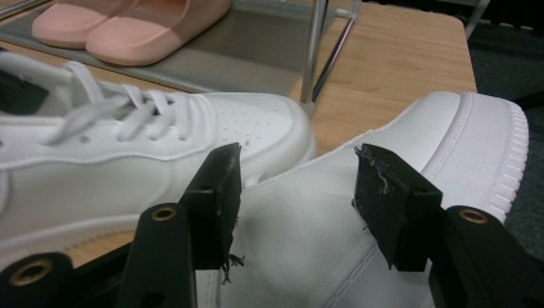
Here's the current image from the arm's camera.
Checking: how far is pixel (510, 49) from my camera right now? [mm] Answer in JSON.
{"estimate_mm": 1548}
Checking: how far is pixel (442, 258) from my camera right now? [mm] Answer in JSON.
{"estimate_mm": 66}
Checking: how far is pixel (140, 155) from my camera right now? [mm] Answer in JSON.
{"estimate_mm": 171}
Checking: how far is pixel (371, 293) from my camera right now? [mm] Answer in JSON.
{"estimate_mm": 87}
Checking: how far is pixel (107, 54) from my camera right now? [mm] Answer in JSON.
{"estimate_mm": 297}
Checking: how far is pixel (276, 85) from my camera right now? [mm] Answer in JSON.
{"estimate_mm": 305}
